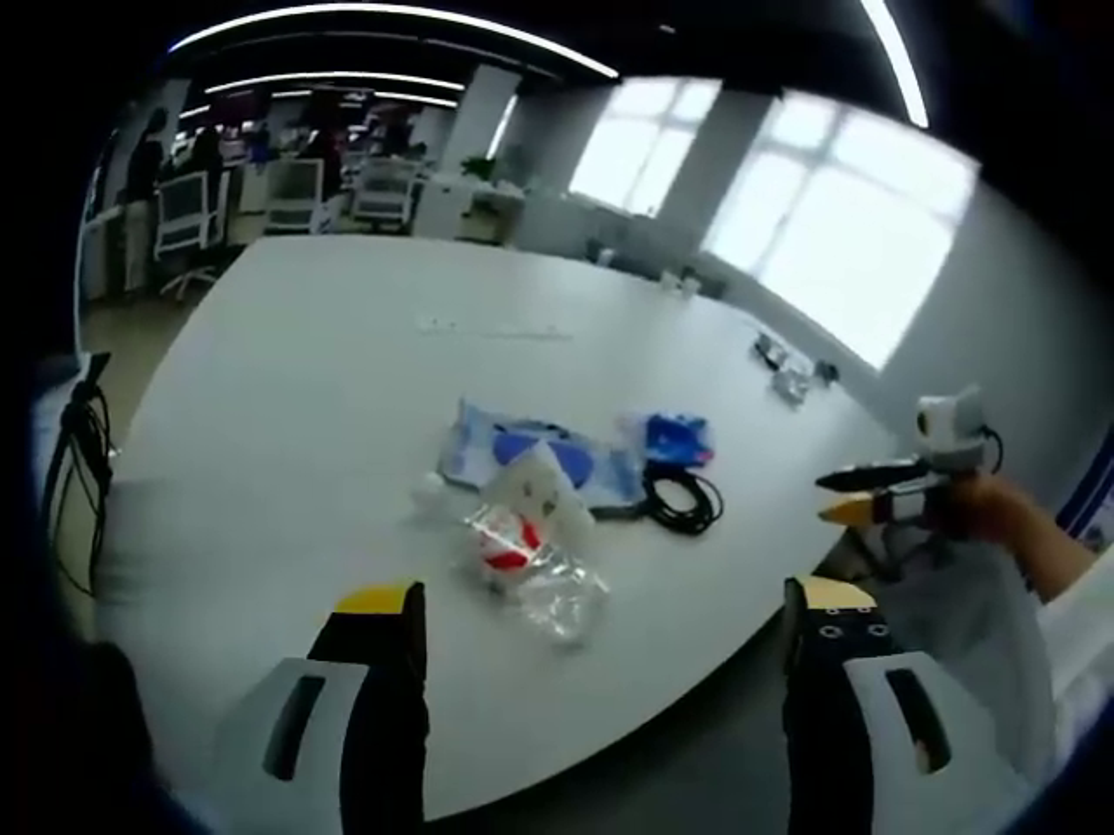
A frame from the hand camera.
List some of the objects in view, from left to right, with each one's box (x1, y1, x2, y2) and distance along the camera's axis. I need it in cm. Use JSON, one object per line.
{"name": "office chair", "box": [352, 160, 419, 226], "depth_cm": 209.1}
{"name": "blue wet wipes pack", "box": [439, 400, 646, 515], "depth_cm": 41.3}
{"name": "green potted plant", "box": [461, 155, 496, 183], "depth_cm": 276.4}
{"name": "clear plastic bag", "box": [465, 504, 607, 645], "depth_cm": 25.0}
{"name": "black coiled cable", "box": [642, 463, 724, 536], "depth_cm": 44.5}
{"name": "clear plastic bag", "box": [773, 364, 813, 407], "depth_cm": 100.5}

